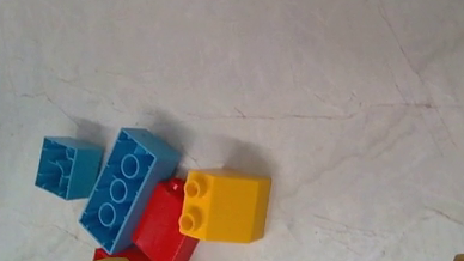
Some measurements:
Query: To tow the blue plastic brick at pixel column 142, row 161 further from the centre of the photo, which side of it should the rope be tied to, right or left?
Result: left
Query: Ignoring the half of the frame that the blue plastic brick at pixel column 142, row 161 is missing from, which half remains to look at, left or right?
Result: left
